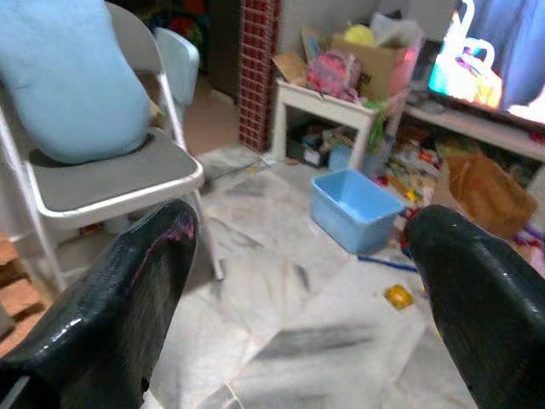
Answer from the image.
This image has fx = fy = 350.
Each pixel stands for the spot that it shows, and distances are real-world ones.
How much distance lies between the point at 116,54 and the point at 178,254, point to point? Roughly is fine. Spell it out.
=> ninety-three centimetres
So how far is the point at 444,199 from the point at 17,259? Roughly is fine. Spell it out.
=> one hundred twenty centimetres
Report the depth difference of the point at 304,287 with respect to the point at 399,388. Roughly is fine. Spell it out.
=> twenty-two centimetres
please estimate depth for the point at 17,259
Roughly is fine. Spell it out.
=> eighty-seven centimetres
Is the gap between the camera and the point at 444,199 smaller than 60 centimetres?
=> no
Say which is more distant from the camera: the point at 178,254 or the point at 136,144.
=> the point at 136,144
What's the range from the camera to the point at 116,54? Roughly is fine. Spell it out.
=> eighty-five centimetres
